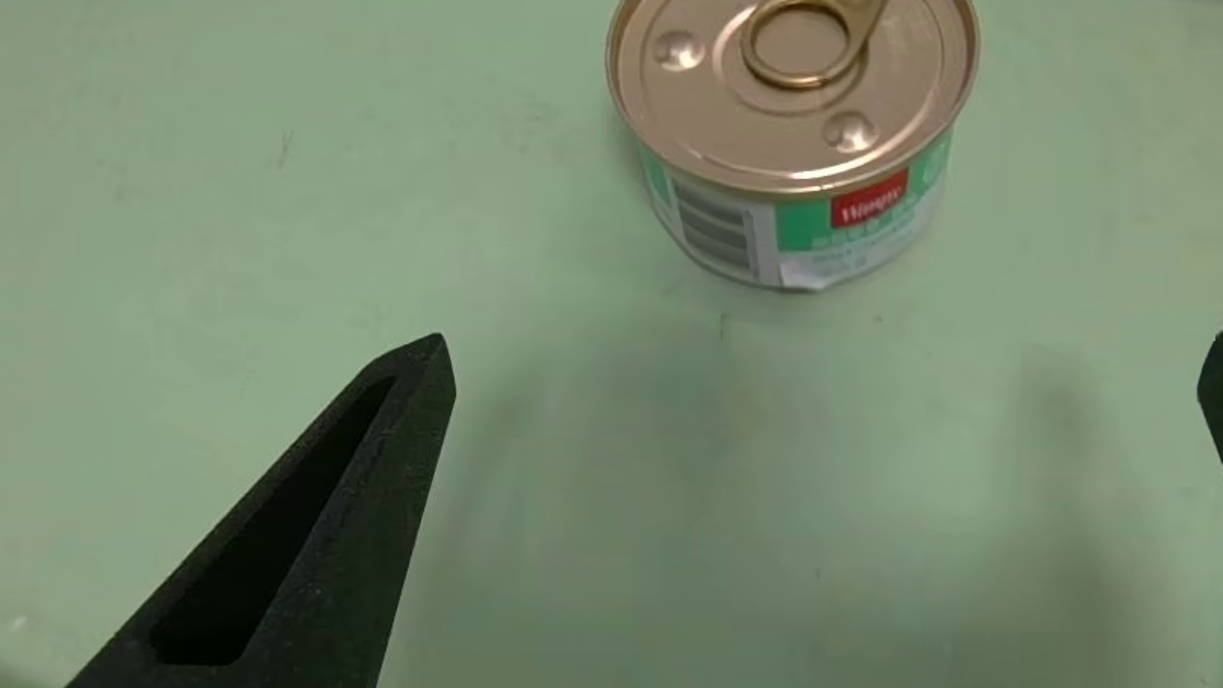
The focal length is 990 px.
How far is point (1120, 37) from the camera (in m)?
0.221
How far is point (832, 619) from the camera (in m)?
0.170
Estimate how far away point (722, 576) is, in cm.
17.5
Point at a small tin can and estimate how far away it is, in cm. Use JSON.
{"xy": [794, 32], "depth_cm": 18.2}
